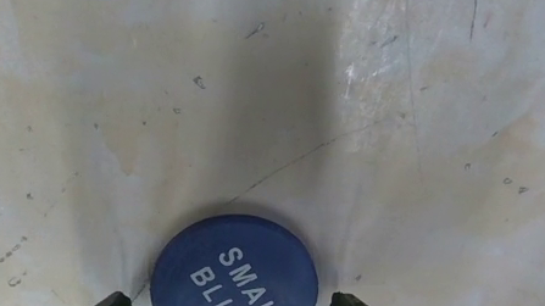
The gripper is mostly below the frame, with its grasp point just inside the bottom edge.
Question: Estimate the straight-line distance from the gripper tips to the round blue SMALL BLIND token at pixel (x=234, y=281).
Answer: About 1.0 centimeters straight-line.

